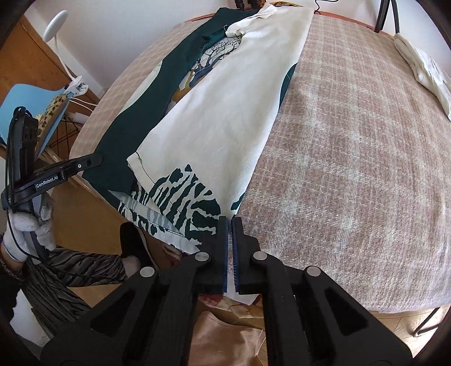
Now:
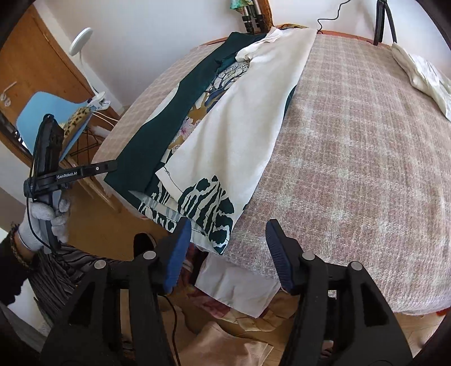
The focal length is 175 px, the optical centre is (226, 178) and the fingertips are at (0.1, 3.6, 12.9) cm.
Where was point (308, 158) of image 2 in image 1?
[316, 155]
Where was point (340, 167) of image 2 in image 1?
[350, 168]
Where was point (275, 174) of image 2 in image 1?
[278, 174]
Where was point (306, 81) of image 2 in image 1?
[308, 63]
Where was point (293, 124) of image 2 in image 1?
[296, 112]
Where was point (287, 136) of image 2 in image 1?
[291, 127]
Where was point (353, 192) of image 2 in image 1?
[363, 197]
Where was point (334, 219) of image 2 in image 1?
[343, 228]
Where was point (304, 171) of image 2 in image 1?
[312, 171]
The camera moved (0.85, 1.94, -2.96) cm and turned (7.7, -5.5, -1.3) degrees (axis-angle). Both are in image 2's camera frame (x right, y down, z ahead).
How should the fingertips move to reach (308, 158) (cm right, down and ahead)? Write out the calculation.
In image 1: (316, 155)
Lens distortion: large, but it mostly cancels out here
Without the rotation = (316, 155) rotated by (-7.7, 5.5, 1.3) degrees = (338, 180)
Shift in x = 338 - 308 = 30 px
Pixels from centre = 338 - 226 = 112 px
Depth = (focal length × move right - pixels from centre × move ahead) / shift = (175 × 0.85 - 112 × (-2.96)) / 30 = (148.75 - (-331.52)) / 30 = 480.27 / 30 = 16.0 cm
Right of the camera ≈ 8.2 cm
Down from the camera ≈ -2.0 cm
From the fingertips = (right, down, depth) - fingertips = (8.2, -2.0, 16.0) - (0.1, 3.6, 12.9) = (8.1, -5.6, 3.1) cm
Between the fingers? no
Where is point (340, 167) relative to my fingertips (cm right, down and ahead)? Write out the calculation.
In image 1: (350, 168)
Lens distortion: too large to triangulate
Depth ≈ 13.7 cm
Right of the camera ≈ 10.6 cm
Down from the camera ≈ -1.0 cm
From the fingertips = (right, down, depth) - fingertips = (10.6, -1.0, 13.7) - (0.1, 3.6, 12.9) = (10.5, -4.6, 0.8) cm
Between the fingers? no
